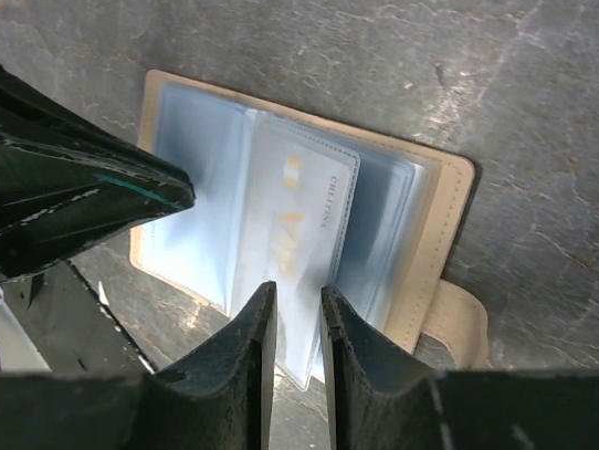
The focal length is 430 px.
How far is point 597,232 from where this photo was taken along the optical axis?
0.385 feet

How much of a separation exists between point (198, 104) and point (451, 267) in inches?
4.99

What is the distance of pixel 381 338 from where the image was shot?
0.311 feet

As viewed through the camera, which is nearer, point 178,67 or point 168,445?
point 168,445

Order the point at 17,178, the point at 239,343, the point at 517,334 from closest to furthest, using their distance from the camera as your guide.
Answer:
the point at 239,343
the point at 517,334
the point at 17,178

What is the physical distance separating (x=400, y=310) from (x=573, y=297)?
0.053 meters

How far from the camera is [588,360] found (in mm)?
124

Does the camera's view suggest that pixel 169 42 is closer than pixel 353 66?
No

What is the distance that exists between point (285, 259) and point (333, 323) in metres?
0.066

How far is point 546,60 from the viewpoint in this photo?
117 mm

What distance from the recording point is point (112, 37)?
0.745ft

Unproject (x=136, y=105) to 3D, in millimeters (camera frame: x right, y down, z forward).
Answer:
(-84, -62, 226)

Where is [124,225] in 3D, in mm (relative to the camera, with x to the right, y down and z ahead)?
(-75, 0, 186)

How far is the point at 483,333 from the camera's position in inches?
5.52

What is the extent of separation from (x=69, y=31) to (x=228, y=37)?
127 mm

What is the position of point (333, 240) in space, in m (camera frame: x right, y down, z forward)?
(0.012, 0.006, 0.153)

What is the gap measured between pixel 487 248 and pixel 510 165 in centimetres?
2.6

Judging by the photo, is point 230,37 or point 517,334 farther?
point 230,37

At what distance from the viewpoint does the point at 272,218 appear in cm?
17.2

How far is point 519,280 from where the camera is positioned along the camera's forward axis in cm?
13.1

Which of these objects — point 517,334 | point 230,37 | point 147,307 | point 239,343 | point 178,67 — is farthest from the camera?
point 147,307

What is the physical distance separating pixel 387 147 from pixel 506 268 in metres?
0.054

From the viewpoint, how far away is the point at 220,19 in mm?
182
